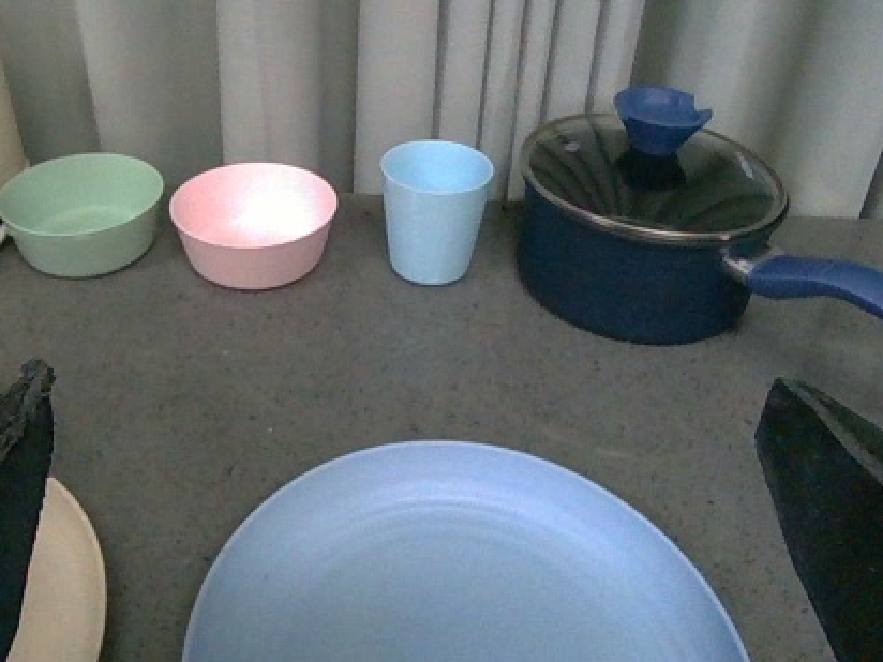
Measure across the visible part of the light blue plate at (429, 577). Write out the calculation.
Real span ~ 21.3 cm
Edge pixels: (206, 578), (701, 578)
Span in pixels = 701 - 206 = 495 px
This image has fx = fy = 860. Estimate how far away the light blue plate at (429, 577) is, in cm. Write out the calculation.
Depth = focal length * real span / span in pixels = 860 * 21.3 / 495 = 37.0 cm
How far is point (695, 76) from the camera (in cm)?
64.7
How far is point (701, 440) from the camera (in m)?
0.470
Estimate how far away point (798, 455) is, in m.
0.093
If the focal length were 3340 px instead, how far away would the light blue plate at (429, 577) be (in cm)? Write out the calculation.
Depth = focal length * real span / span in pixels = 3340 * 21.3 / 495 = 143.7 cm
